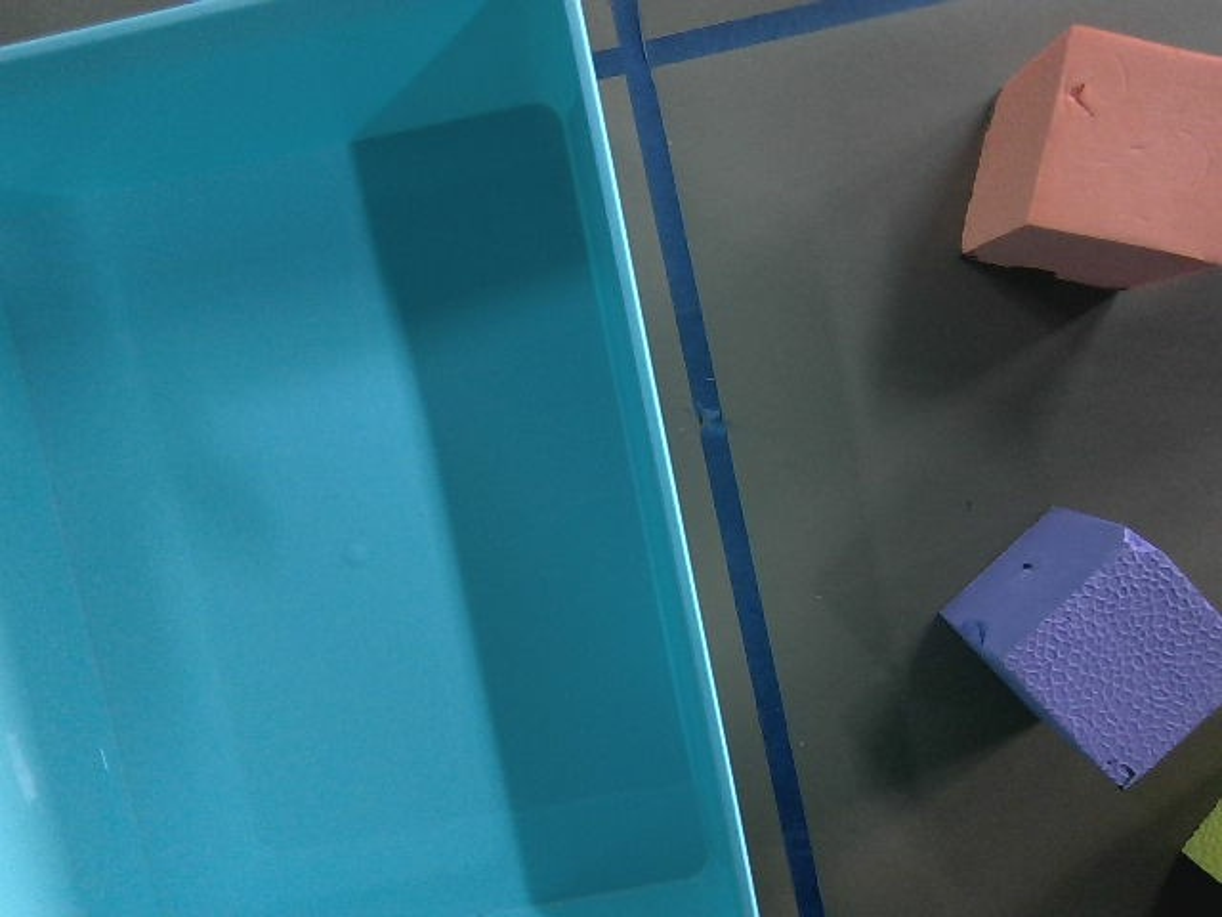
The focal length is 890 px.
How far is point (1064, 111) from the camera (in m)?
0.267
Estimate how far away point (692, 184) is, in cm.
32.8
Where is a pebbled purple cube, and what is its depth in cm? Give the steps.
Position in the image: (1083, 616)
Edge pixels: (1031, 706), (1176, 567)
Apparent size = √((1176 − 1031)² + (706 − 567)²) = 201 px
Real size ≈ 6.3 cm
Depth = focal length × real size ÷ apparent size = 890 × 6.3 ÷ 201 = 27.9 cm
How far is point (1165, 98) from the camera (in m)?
0.266
